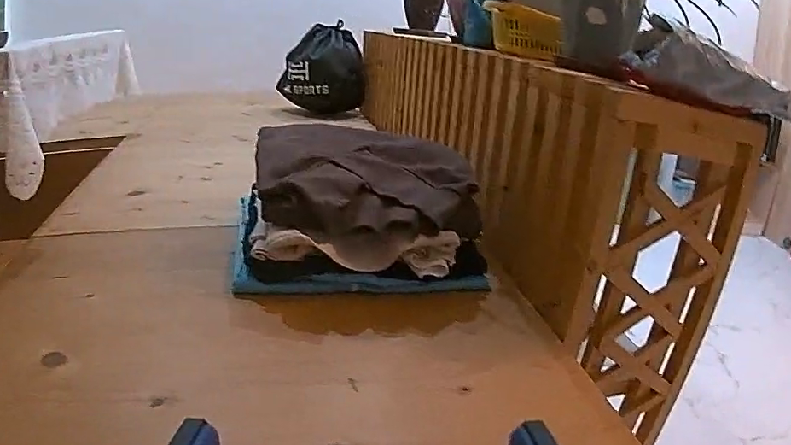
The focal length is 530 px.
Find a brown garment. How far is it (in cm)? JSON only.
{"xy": [334, 183], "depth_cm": 58.8}
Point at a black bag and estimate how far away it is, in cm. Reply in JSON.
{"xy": [324, 72], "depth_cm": 140.8}
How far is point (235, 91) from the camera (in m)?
1.814
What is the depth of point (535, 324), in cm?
59.4
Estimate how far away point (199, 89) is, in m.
1.779
